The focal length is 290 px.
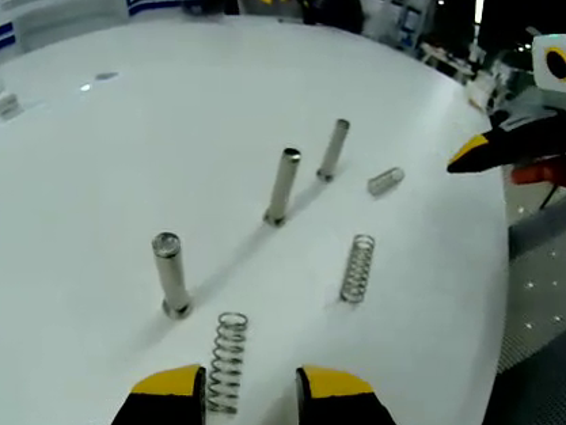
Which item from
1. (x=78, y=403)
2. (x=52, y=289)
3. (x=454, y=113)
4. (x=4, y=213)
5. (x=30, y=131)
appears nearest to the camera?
(x=78, y=403)

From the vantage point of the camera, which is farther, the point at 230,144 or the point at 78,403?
the point at 230,144

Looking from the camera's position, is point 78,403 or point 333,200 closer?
point 78,403

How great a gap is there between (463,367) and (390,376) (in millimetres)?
68

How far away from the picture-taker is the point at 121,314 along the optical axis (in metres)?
0.133

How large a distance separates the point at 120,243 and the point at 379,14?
2.603 metres

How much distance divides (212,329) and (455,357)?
0.547 feet

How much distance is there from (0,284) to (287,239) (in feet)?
0.674

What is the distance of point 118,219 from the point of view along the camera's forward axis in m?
0.178

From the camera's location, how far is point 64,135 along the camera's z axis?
235mm

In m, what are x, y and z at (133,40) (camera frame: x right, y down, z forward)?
(-0.362, -0.455, 0.570)

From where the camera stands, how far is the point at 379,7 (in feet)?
6.182

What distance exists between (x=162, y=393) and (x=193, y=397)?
1.0cm

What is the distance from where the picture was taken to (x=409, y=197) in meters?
0.275

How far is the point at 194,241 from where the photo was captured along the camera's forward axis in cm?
18.0

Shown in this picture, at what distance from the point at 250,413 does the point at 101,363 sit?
0.081 m

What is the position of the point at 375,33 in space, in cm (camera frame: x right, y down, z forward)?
(81.4, -149.6, 198.9)

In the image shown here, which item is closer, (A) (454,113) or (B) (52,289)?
(B) (52,289)

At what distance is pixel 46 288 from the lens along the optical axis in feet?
0.417

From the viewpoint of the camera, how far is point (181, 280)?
0.122m

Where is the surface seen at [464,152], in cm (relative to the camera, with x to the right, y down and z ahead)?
(16.0, -5.4, 21.2)

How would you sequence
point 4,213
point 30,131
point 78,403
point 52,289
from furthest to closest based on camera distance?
point 30,131
point 4,213
point 52,289
point 78,403

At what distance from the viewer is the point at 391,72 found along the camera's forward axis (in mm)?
764
